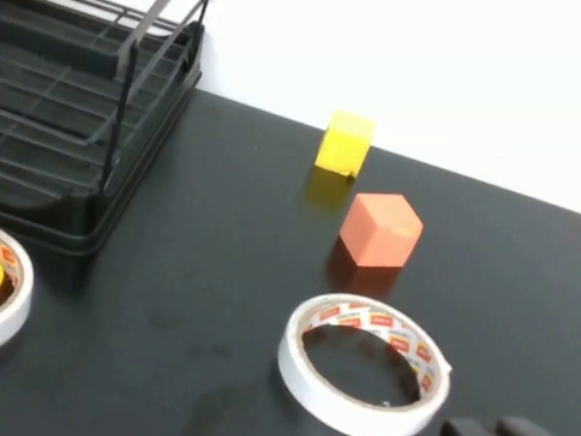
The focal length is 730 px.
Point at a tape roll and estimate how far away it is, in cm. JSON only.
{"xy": [364, 420], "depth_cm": 37.7}
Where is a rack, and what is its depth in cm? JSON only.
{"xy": [25, 96], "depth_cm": 54.0}
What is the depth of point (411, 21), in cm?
59.2
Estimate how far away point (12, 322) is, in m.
0.374
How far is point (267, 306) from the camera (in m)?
0.446
